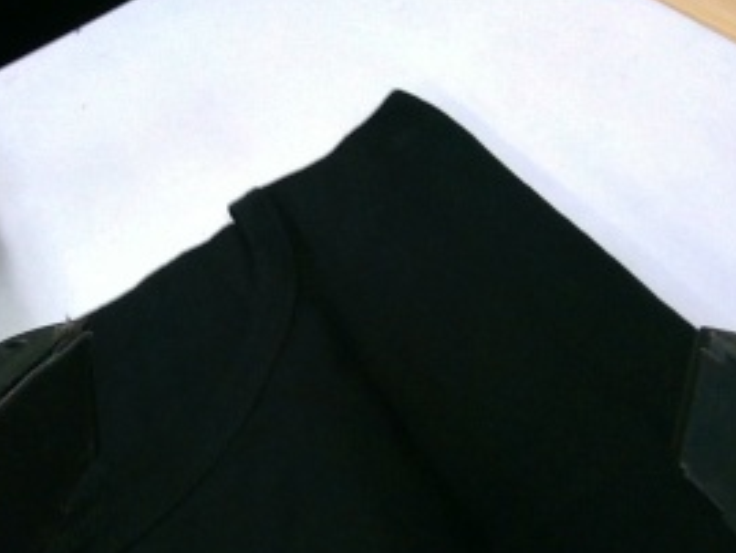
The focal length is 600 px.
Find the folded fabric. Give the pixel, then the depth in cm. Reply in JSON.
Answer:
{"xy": [428, 379], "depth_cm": 21.5}

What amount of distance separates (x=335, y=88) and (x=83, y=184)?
5.52 inches

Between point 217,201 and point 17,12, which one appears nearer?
point 217,201

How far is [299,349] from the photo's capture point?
230mm

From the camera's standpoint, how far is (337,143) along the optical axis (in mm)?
285

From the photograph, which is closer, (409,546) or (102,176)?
(409,546)

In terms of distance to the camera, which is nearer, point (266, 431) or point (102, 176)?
point (266, 431)

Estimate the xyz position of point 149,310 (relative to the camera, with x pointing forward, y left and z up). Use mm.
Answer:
(250, 95, -15)

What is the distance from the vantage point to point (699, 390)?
0.296 ft

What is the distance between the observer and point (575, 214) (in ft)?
0.817

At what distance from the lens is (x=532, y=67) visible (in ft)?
0.978

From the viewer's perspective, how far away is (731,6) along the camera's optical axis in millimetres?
332

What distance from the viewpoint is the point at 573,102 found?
281mm

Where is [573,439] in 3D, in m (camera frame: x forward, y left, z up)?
(0.198, -0.067, -0.053)

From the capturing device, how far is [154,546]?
197 mm

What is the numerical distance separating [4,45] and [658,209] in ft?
1.379

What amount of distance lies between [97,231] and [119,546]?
0.150 m

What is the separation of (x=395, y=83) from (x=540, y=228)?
0.377ft
